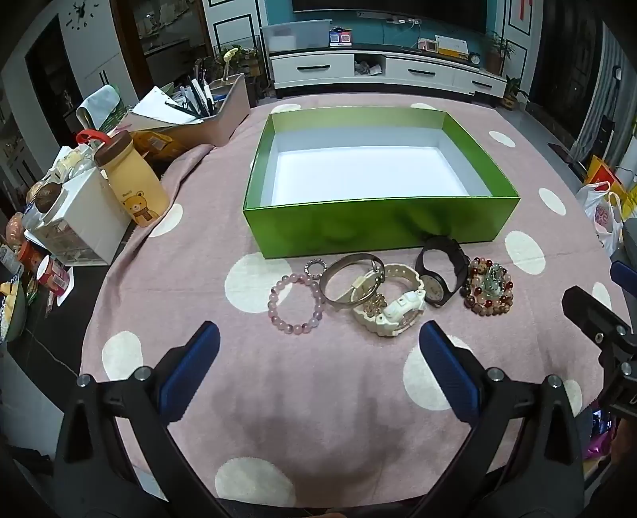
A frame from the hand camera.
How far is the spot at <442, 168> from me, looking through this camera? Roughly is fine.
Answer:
~33 cm
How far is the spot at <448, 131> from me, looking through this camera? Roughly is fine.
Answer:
~31 cm
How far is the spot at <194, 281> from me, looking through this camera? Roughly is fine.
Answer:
~24 cm
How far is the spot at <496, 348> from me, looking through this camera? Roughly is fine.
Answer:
~18 cm
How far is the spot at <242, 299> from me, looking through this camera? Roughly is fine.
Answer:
~23 cm
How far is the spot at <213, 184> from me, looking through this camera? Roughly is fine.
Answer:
~34 cm
